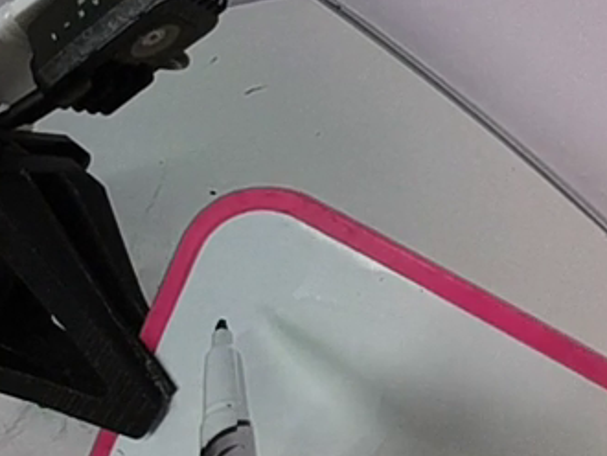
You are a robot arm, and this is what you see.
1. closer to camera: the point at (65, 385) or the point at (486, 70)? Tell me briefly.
The point at (65, 385) is nearer.
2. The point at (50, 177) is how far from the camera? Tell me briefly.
181 mm.
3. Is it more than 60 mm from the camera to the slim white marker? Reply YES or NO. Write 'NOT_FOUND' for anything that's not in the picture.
YES
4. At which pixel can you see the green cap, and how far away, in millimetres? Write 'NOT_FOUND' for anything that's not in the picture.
NOT_FOUND
